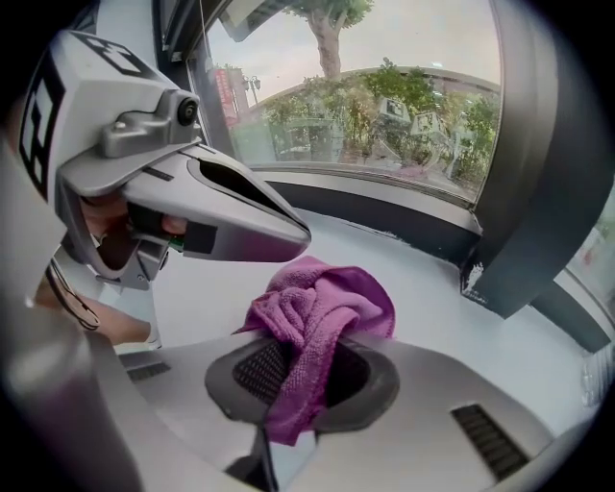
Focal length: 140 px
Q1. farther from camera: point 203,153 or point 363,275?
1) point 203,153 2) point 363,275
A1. 2

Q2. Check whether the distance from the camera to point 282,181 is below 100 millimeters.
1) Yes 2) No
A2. 2

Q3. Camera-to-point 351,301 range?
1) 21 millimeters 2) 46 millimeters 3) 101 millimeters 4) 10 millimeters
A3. 3

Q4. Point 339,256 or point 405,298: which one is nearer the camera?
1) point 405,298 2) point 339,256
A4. 1

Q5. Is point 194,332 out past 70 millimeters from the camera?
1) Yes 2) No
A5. 1

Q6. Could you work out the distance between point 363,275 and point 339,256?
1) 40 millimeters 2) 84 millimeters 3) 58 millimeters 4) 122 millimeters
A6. 3

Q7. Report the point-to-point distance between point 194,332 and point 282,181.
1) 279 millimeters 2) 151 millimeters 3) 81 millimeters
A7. 1

